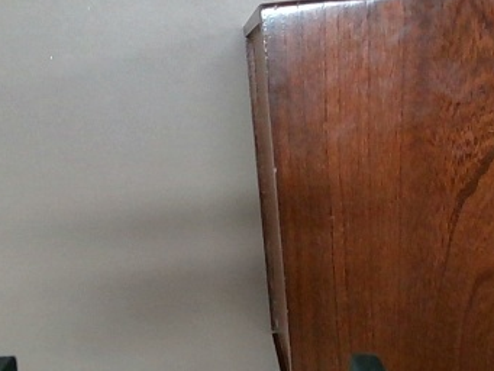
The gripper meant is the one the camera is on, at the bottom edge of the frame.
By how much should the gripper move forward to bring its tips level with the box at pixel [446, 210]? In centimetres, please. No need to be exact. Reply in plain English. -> The box at pixel [446, 210]: 24 centimeters.
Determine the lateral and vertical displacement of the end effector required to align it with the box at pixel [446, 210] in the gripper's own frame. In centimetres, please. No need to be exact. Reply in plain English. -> Just 17 centimeters right and 0 centimeters up.
